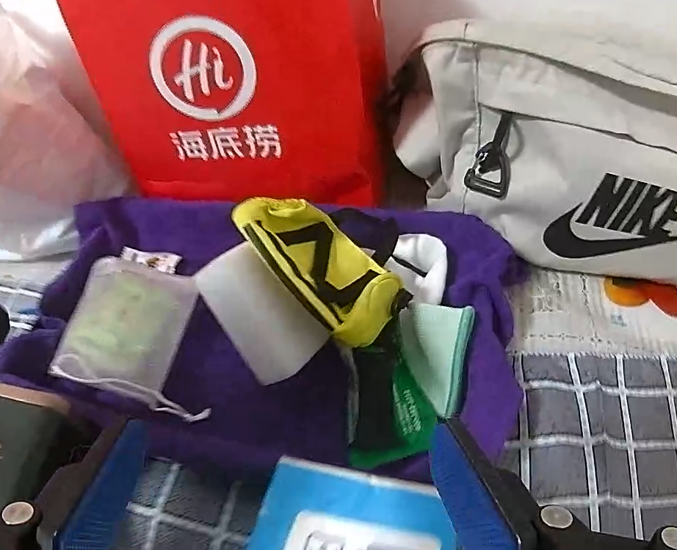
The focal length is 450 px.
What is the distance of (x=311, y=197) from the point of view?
36.2 centimetres

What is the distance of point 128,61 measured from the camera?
29.5cm

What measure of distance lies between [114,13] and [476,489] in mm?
356

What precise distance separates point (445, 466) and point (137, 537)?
0.213 meters

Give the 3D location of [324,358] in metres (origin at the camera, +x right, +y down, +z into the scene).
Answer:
(-0.008, 0.054, 0.292)

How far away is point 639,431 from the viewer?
23.6cm

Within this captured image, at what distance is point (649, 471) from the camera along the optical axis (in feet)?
0.706

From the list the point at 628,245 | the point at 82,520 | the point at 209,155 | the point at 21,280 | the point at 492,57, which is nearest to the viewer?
the point at 82,520

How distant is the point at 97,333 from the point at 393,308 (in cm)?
19.8

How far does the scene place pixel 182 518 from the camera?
0.224m

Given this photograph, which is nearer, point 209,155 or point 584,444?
point 584,444

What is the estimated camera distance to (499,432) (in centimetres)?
21.2

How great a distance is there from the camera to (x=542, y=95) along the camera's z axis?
0.265 m

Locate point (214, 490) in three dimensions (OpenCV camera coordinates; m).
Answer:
(-0.071, 0.126, 0.237)

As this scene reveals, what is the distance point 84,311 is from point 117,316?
0.085 ft

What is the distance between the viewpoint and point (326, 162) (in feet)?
1.109

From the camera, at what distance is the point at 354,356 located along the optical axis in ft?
0.905

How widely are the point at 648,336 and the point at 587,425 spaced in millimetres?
104

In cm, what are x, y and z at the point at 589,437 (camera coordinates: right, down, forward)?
(15.6, 9.5, 23.3)

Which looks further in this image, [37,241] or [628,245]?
[37,241]

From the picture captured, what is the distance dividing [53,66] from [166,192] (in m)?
0.233

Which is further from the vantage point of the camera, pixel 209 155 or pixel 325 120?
pixel 209 155

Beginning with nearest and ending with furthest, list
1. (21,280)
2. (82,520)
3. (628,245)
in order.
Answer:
(82,520)
(628,245)
(21,280)
